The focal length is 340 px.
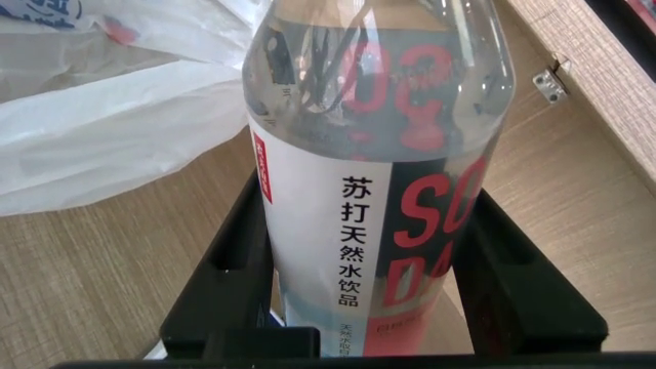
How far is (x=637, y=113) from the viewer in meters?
0.183

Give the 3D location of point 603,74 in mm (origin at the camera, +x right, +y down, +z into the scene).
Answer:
(160, -61, 187)

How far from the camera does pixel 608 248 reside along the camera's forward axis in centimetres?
29.0

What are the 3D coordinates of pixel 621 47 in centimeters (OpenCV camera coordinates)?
(16.4, -7.4, 18.0)

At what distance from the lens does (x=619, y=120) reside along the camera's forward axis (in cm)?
18.8

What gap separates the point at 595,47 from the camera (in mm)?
186

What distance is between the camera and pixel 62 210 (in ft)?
0.608

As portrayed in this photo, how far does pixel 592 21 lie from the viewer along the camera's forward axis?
0.602ft

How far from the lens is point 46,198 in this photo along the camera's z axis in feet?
0.516

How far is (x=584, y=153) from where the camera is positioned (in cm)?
28.2

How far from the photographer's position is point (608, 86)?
0.187 metres
